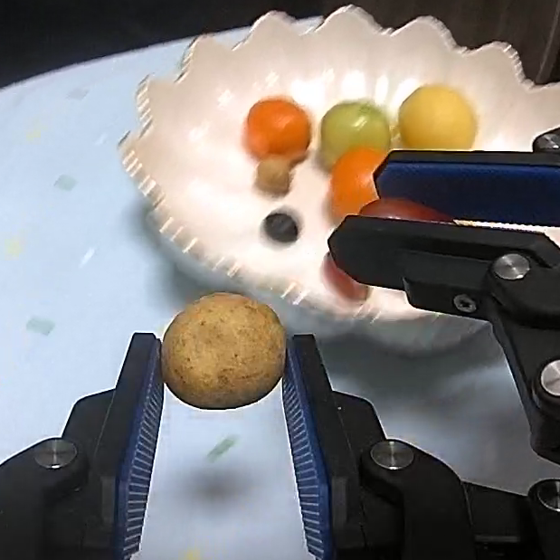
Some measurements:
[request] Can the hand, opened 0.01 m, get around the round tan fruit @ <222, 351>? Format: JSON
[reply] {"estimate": false}
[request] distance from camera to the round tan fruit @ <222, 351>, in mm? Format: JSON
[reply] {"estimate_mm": 107}
